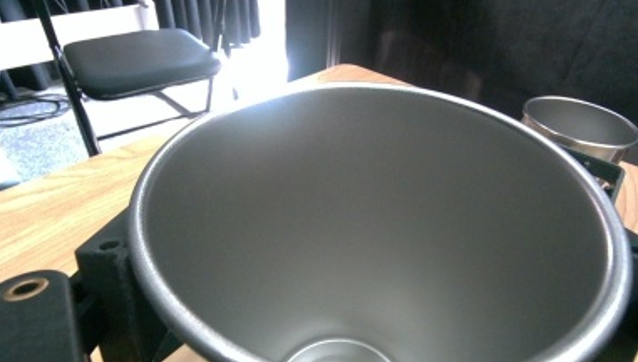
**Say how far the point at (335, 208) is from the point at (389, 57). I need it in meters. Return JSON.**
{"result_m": 1.425}

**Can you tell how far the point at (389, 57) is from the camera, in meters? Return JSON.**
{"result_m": 1.415}

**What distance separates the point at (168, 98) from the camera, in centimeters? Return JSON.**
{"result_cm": 173.7}

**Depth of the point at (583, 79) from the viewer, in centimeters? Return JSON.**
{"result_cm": 100.0}

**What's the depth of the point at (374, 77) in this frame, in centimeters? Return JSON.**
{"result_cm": 52.5}

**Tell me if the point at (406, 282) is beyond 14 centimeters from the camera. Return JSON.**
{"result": false}

